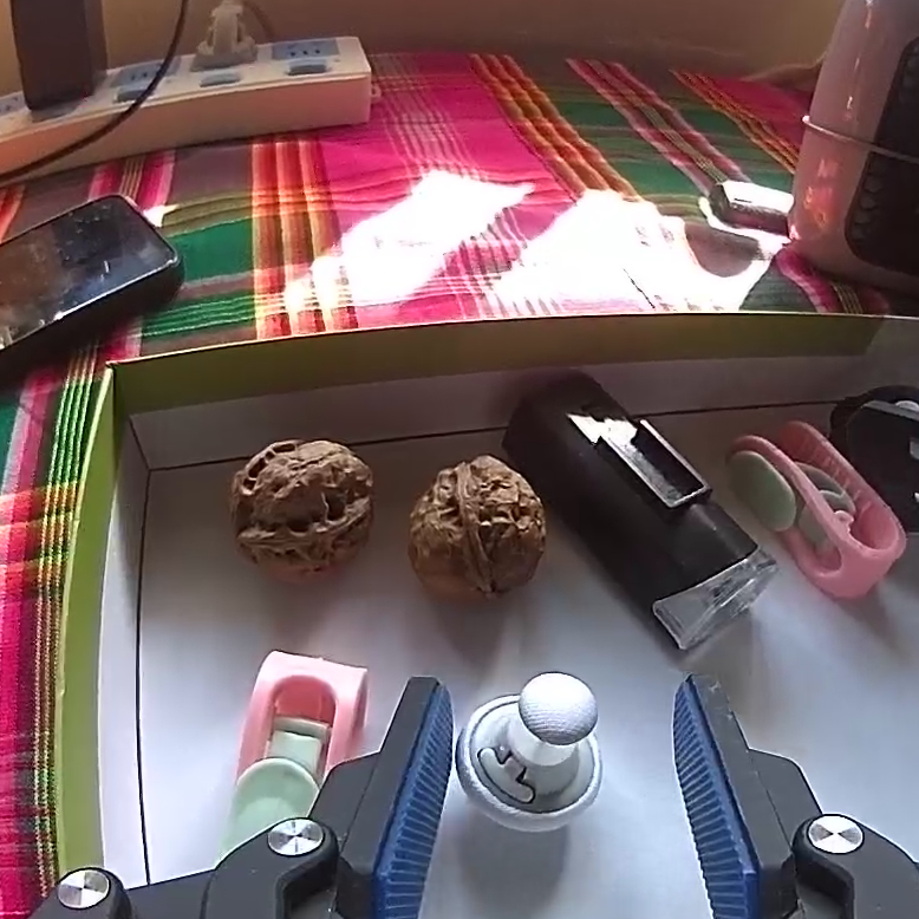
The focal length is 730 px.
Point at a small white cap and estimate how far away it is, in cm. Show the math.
Location: (556, 708)
Opposite edges: (517, 710), (597, 710)
Size in the image = 597 - 517 = 80 px
Physical size ≈ 1.2 cm
Depth = focal length · physical size / size in the image = 730 · 1.2 / 80 = 10.9 cm
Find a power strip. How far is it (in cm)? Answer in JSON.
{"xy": [300, 84], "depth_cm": 26.8}
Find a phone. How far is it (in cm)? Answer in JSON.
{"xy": [97, 265], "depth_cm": 18.9}
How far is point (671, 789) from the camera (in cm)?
13.4
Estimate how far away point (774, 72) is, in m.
0.462
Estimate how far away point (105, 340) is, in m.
0.184
